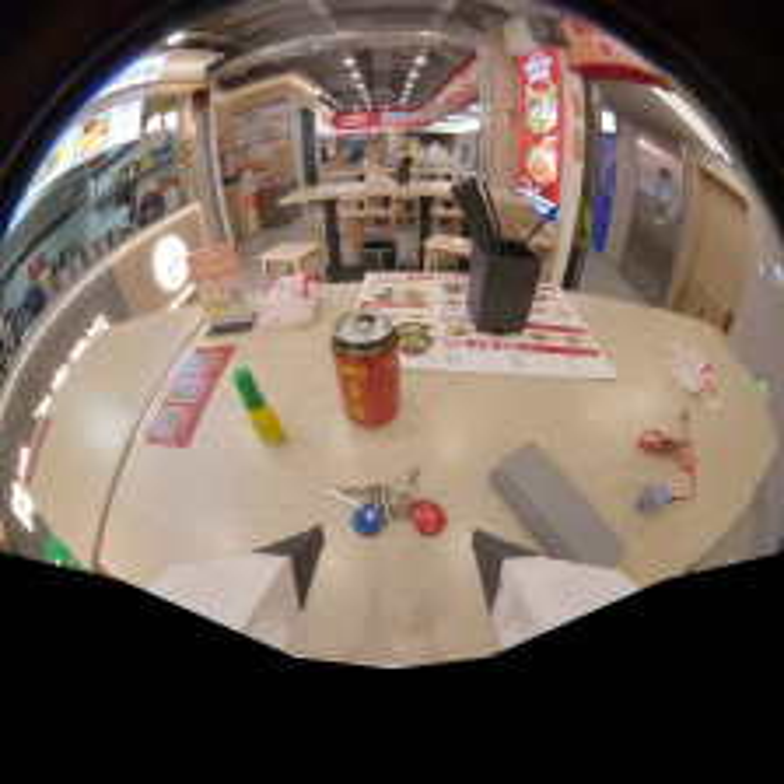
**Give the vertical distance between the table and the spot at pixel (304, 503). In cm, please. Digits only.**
0.0

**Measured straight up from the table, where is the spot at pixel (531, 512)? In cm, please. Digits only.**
2.3

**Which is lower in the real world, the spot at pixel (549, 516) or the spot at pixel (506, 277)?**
spot at pixel (549, 516)

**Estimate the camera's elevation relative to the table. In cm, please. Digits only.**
26.4

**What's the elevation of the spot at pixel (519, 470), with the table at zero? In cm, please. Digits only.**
2.9

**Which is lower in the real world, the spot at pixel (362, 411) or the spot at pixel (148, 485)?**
spot at pixel (148, 485)

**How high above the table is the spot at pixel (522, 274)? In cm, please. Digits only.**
10.3

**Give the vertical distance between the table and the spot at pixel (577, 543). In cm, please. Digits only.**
3.0

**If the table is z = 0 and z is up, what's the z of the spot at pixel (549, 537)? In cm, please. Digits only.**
2.2

